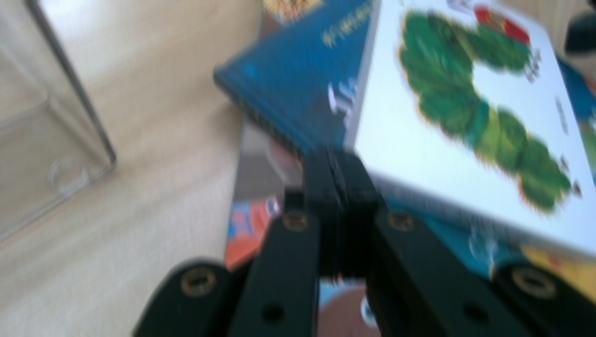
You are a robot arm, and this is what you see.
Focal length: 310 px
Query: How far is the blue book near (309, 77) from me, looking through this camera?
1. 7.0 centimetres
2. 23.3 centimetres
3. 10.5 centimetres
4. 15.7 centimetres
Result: 4. 15.7 centimetres
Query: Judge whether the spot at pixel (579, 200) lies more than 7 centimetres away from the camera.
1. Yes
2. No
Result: 1. Yes
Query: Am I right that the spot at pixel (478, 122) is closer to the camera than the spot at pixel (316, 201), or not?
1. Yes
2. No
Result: 2. No
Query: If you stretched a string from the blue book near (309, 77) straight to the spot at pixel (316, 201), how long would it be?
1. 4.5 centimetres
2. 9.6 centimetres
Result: 2. 9.6 centimetres
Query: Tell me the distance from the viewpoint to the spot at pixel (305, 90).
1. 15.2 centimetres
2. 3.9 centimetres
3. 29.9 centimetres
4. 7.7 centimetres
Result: 1. 15.2 centimetres
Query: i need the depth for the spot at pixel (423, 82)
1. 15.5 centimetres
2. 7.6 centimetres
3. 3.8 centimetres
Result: 1. 15.5 centimetres
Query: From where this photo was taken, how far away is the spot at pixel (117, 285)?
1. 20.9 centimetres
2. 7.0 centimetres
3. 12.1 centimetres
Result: 3. 12.1 centimetres
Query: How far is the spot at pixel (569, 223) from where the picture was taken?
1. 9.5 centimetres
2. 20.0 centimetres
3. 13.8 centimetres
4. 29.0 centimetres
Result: 3. 13.8 centimetres
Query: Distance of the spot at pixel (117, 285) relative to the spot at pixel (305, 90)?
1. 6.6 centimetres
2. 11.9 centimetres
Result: 2. 11.9 centimetres
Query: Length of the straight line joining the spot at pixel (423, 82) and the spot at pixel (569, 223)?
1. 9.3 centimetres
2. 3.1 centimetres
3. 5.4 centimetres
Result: 1. 9.3 centimetres
